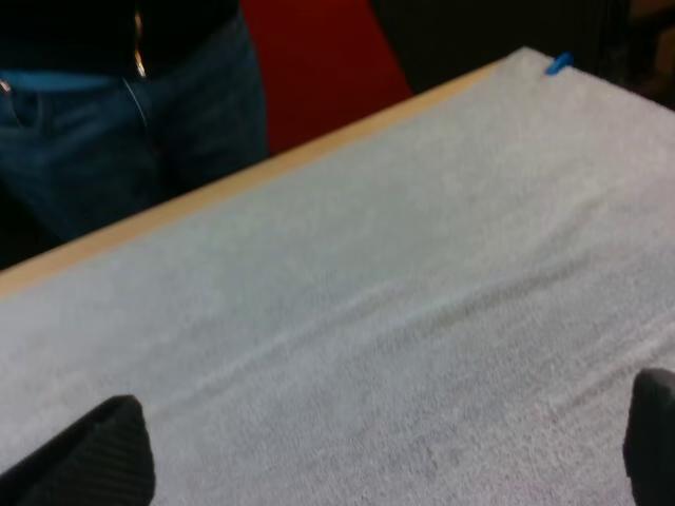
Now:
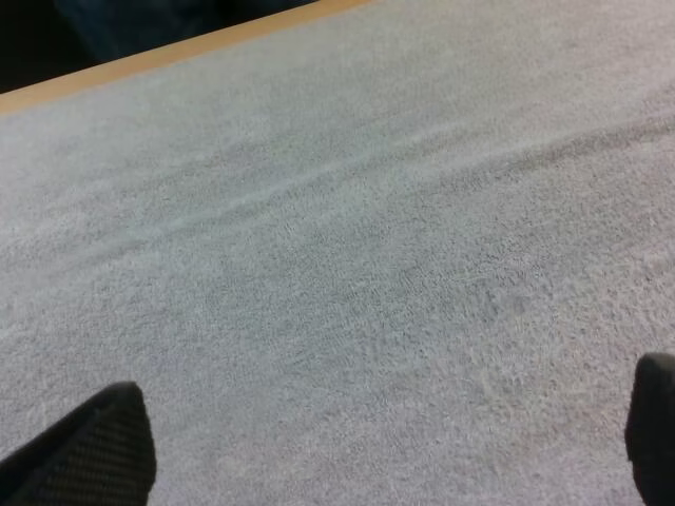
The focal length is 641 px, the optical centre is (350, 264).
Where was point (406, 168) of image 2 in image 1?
[347, 332]
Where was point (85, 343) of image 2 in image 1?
out of view
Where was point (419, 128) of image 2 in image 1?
[354, 290]
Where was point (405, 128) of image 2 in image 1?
[342, 291]
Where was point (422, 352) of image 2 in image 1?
out of view
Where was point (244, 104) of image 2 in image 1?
[198, 279]
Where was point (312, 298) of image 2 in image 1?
[280, 471]
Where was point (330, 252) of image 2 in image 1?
[291, 423]
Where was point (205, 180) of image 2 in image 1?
[172, 361]
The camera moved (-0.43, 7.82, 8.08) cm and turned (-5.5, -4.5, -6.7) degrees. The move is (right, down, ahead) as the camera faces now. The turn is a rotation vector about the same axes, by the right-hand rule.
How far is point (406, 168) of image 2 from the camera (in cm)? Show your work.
Match in image 1: (347, 332)
Lens distortion: small
With the camera's turn undone = (347, 332) rotated by (5.5, 4.5, 6.7) degrees = (393, 273)
Disparity in y = 273 − 168 = 105 px
Pixels from centre = 273 − 264 = 9 px
Depth = (focal length × move down − pixels from centre × move ahead) ÷ disparity = (641 × 7.82 − 9 × 8.08) ÷ 105 = (5012.62 − 72.72) ÷ 105 = 4939.9 ÷ 105 = 47.0 cm
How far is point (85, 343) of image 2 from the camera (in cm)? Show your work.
Match in image 1: out of view, so can't triangulate
Depth by eye ≈ 40.0 cm
